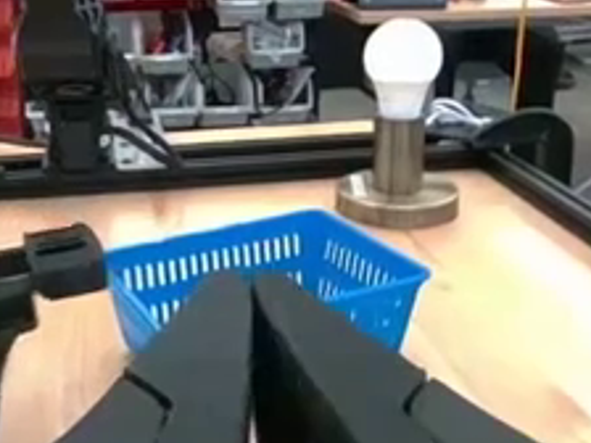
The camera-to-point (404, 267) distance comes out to 46.5 cm.
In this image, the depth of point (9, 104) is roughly 247.7 cm.
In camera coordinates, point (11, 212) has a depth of 68.1 cm.
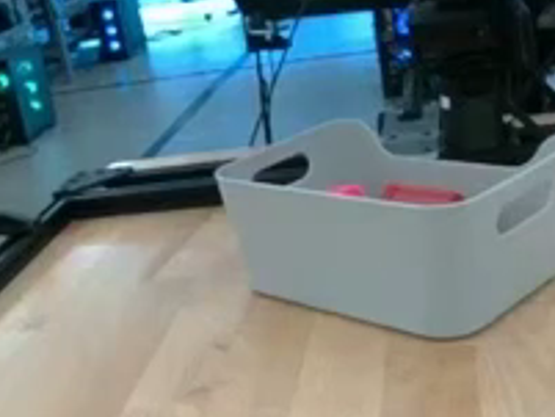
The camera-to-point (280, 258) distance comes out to 57.2 cm.
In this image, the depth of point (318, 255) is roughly 54.3 cm.
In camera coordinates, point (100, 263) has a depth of 70.6 cm.
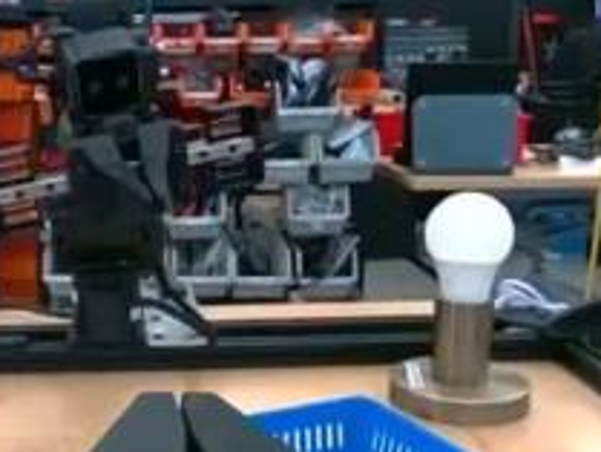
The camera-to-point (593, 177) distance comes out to 233.3 cm.
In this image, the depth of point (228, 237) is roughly 232.1 cm.
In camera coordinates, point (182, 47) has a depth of 221.8 cm.
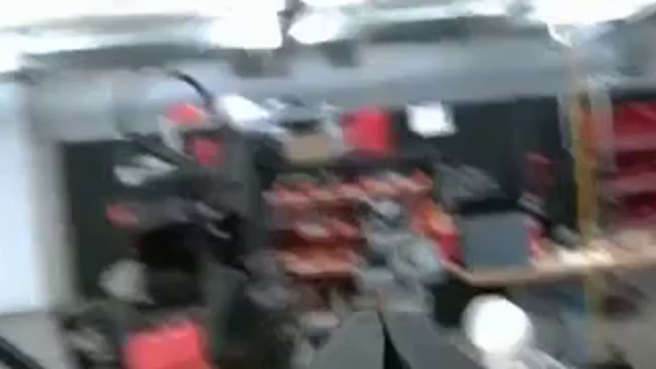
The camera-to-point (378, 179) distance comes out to 233.0 cm.
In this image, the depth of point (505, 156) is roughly 400.4 cm.
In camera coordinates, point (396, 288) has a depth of 228.7 cm.
